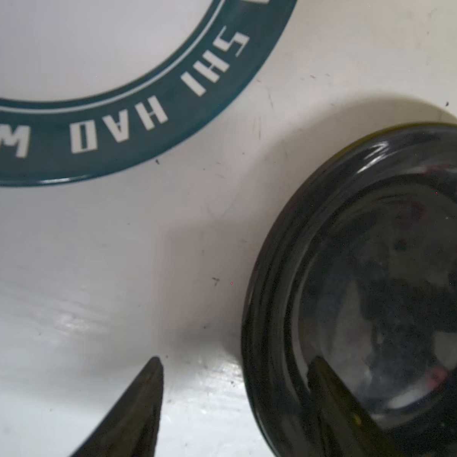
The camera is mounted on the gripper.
> How much farther forward along the gripper's pointing direction is the black plate seen at 407,278 than the fingertips in centimeters? No need to be exact.
The black plate seen at 407,278: 3 centimetres.
> How should I move — left/right, up/down — so the gripper aims at the black plate seen at 407,278 in centimeters? No need to be exact.
8 centimetres right and 2 centimetres up, roughly.
> Could you tell me the side and height adjustment to line the gripper up with the lettered plate seen at 29,92 in centimeters? No need to be exact.
Jog 6 centimetres left and 9 centimetres up.
> Tell me the along-axis distance from the gripper's tips to the lettered plate seen at 29,92. Use centimeters. No need to be exact.
Approximately 3 centimetres.
